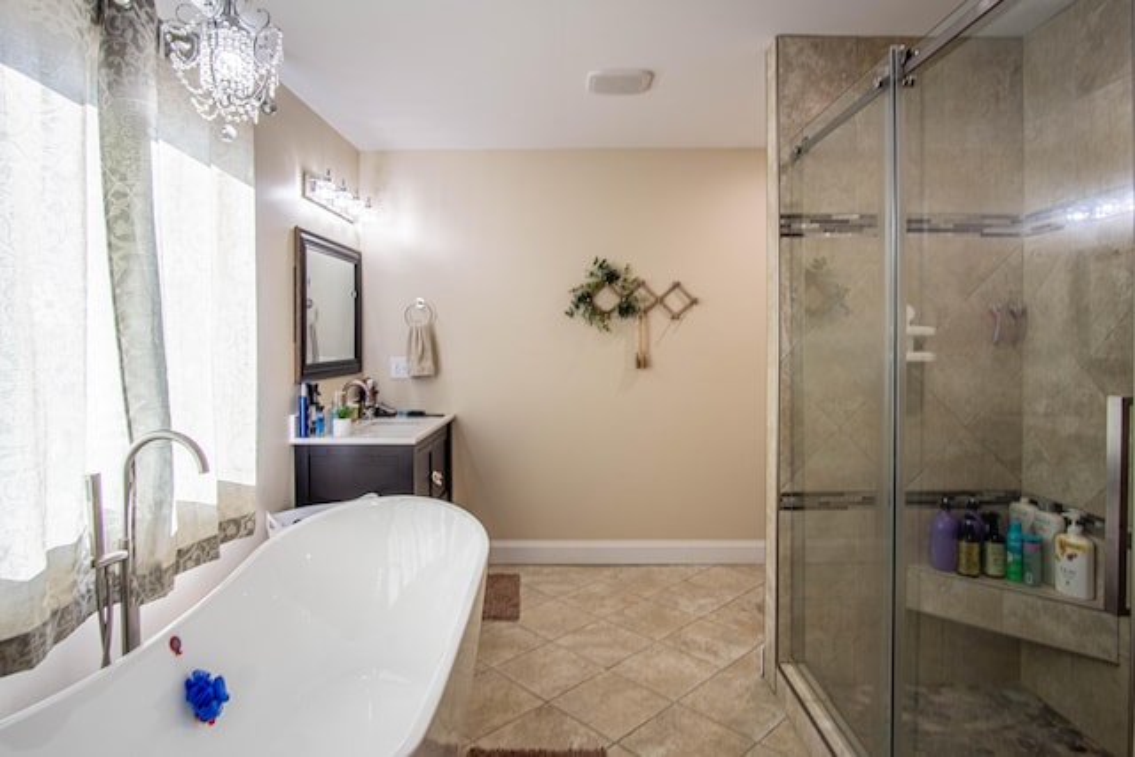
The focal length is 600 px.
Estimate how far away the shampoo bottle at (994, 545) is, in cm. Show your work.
Endpoints: (994, 511), (994, 578)
Real size ≈ 19.0 cm
Size in the image = 578 − 511 = 67 px
Distance from the camera = focal length × real size ÷ size in the image = 600 × 19.0 ÷ 67 = 170.1 cm
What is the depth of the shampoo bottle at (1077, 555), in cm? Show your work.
Endpoints: (1074, 510), (1074, 599)
Real size ≈ 21.8 cm
Size in the image = 599 − 510 = 89 px
Distance from the camera = focal length × real size ÷ size in the image = 600 × 21.8 ÷ 89 = 147.0 cm
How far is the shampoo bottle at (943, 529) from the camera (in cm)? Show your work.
Endpoints: (945, 496), (942, 571)
Real size ≈ 21.6 cm
Size in the image = √((945 − 942)² + (571 − 496)²) = 75 px
Distance from the camera = focal length × real size ÷ size in the image = 600 × 21.6 ÷ 75 = 172.8 cm
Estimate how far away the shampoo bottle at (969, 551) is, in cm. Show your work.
Endpoints: (970, 518), (969, 577)
Real size ≈ 16.9 cm
Size in the image = √((970 − 969)² + (577 − 518)²) = 59 px
Distance from the camera = focal length × real size ÷ size in the image = 600 × 16.9 ÷ 59 = 171.9 cm
